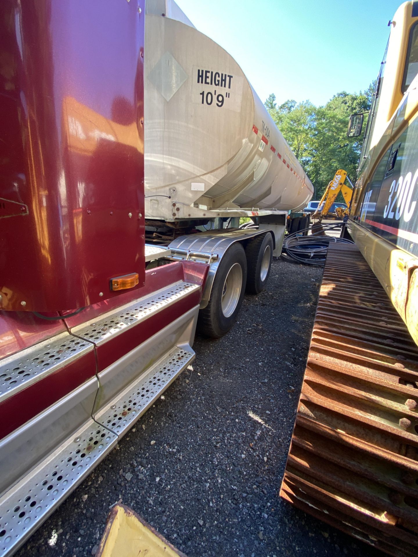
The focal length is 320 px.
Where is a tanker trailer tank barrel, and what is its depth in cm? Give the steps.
Pixel: (209, 132)
Edge pixels: (147, 9), (255, 213)
Span in the image = √((255 - 147)² + (213 - 9)²) = 231 px
Real span ≈ 199.0 cm
Distance from the camera = focal length · real span / span in the image = 320 · 199.0 / 231 = 275.7 cm
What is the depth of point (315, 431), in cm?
155.8
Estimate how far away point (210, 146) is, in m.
2.737
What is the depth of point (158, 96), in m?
2.626
